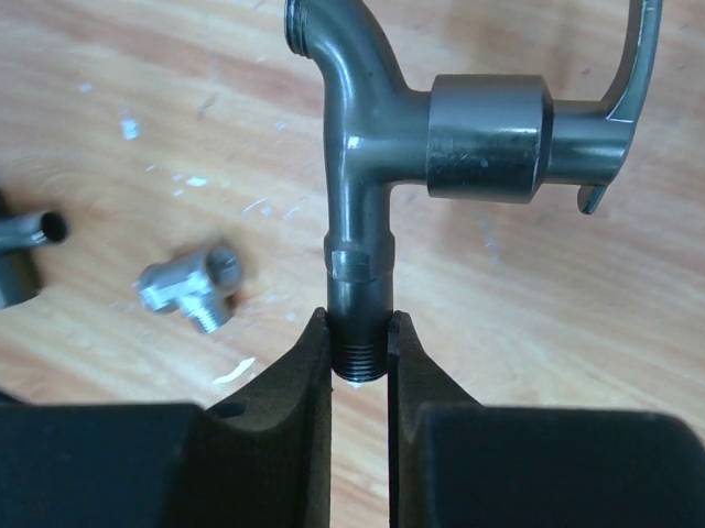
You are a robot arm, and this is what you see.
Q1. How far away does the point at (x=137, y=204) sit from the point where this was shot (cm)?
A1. about 24.9 cm

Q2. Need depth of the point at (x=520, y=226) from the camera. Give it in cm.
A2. about 18.3 cm

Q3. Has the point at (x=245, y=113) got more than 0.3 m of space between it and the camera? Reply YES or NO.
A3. NO

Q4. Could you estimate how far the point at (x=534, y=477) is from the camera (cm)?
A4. about 3.0 cm

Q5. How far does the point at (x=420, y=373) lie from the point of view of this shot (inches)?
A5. about 3.7 in

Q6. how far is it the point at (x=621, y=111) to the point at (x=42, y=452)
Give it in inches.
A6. about 4.3 in

